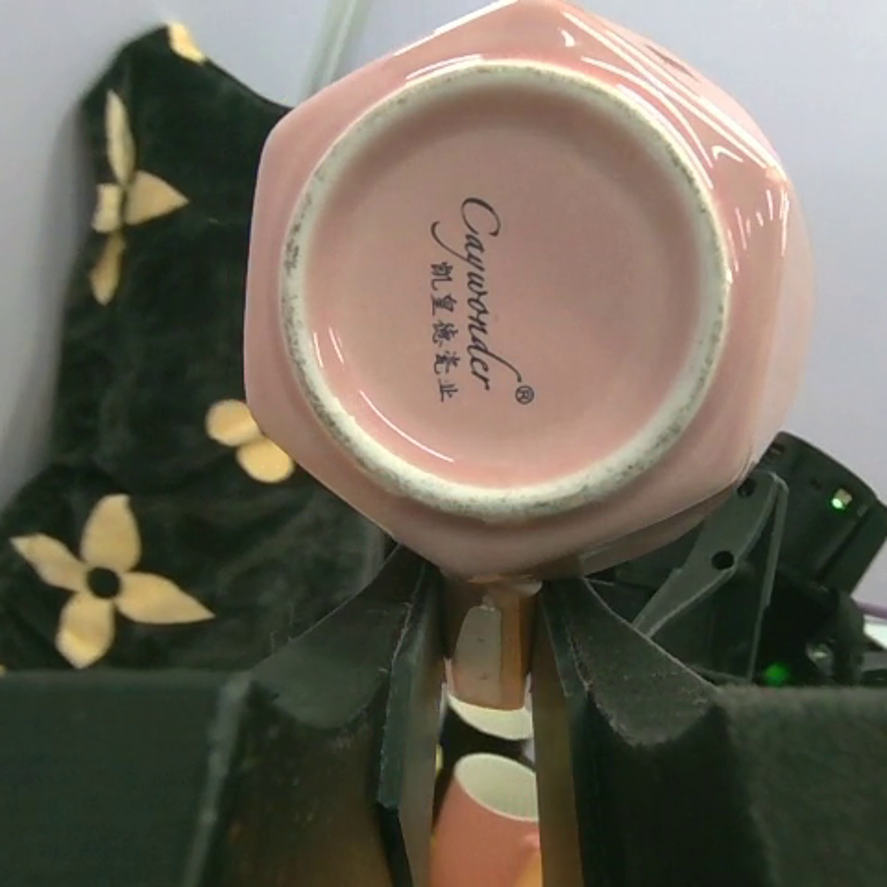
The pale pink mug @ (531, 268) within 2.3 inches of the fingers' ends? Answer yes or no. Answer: No.
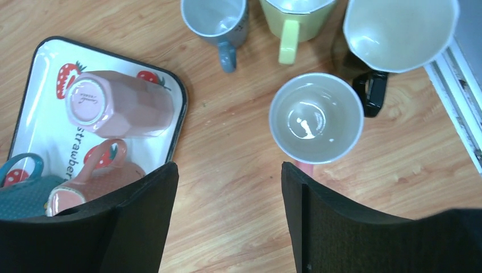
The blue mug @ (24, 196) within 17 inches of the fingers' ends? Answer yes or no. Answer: Yes.
